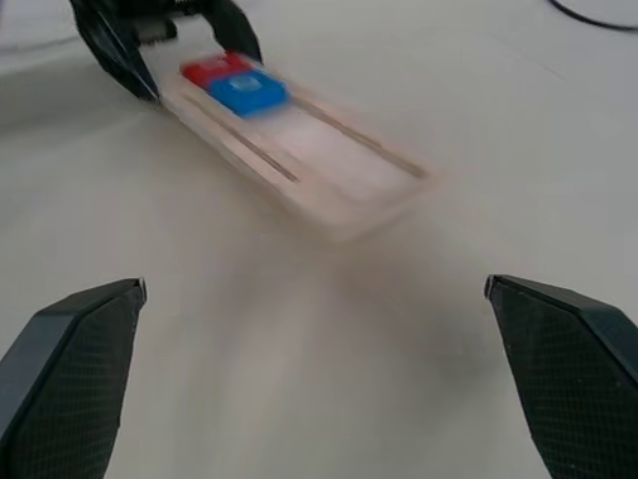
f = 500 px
- Depth-wise, the spot at pixel (258, 397) or the spot at pixel (28, 394): which comes first?
- The spot at pixel (28, 394) is the nearer one.
- Can you measure the spot at pixel (28, 394) to the spot at pixel (224, 125) in cm? Round it.
- Straight line: 23 cm.
- What's the distance to the spot at pixel (601, 468) from the camera position in cm? Round it.
- Looks like 7 cm.
- what is distance between the spot at pixel (518, 354) and the spot at pixel (106, 365)
(Unit: cm) Round it.
- Best guess: 7 cm.
- Check which of the spot at pixel (224, 125) and the spot at pixel (87, 464) is farther from the camera.
- Probably the spot at pixel (224, 125).
- Where along the depth axis is the spot at pixel (518, 354), counting from the camera in cm? Round it.
- The depth is 9 cm.
- What depth would a depth sensor at the camera report for the spot at pixel (106, 365) in cm? Round it.
- Depth: 8 cm.
- Distance, the spot at pixel (601, 468) to the spot at pixel (87, 464) in cm? Round it.
- Approximately 7 cm.
